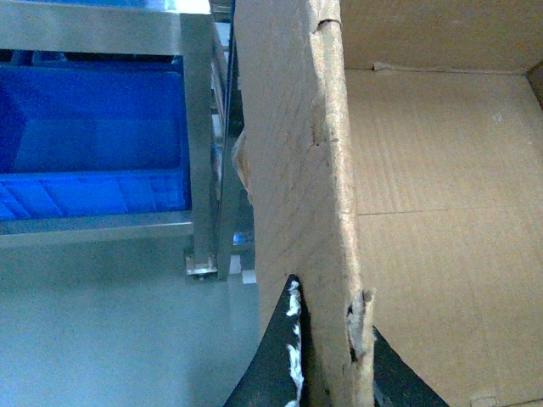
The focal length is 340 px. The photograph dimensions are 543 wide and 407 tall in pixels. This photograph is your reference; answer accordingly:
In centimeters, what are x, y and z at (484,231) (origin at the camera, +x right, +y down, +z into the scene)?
(18.0, 1.7, 30.0)

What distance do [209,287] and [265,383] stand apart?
3.509ft

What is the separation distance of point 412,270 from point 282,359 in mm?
234

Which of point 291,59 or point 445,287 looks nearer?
point 291,59

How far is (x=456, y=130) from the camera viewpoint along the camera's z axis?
333mm

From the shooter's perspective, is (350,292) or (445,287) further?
(445,287)

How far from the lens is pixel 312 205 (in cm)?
8.2

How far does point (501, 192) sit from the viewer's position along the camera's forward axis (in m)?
0.32

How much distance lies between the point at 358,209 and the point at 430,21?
168mm

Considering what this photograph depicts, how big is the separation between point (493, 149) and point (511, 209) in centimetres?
6.1

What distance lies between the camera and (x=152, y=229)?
78.7 cm

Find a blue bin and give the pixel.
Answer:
(94, 141)

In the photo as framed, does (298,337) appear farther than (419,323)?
No

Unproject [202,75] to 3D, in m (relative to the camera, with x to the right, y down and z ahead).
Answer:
(-0.104, -0.183, 0.458)

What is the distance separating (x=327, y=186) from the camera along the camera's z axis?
0.07 meters

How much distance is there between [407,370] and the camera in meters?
0.06

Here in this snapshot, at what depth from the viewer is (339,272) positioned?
6.7 cm

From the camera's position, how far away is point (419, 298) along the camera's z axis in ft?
0.87
